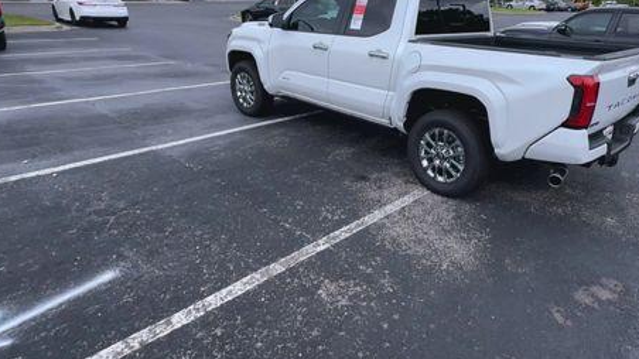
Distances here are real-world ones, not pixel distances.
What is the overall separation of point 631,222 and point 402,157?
7.80ft

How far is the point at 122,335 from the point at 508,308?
226 cm

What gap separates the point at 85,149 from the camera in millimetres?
5458

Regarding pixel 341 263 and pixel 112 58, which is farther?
pixel 112 58

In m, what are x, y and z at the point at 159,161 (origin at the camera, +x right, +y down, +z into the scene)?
(-1.72, -0.20, 5.07)

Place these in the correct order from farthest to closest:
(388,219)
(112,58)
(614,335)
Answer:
(112,58) > (388,219) > (614,335)

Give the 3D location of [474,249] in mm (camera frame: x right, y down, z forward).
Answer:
(1193, 536, 3349)

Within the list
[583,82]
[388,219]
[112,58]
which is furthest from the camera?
[112,58]

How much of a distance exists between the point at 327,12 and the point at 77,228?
10.9 ft

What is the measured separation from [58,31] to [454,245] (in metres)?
18.8

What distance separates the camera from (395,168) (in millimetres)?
4834

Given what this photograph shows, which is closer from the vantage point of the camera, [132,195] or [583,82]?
[583,82]

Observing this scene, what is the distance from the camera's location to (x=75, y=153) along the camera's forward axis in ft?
17.5

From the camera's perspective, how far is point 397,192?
4290 millimetres

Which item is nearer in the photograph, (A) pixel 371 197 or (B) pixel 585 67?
(B) pixel 585 67

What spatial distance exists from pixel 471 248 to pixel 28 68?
1061 centimetres

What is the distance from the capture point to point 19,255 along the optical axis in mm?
3412

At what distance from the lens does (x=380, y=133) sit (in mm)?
5940

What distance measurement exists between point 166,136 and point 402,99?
10.6 ft

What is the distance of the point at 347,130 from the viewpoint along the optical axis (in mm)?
6057

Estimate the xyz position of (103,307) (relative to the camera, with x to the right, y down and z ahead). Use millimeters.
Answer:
(-1274, 758, 2874)

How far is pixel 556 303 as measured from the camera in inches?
108

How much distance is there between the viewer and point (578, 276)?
300 cm
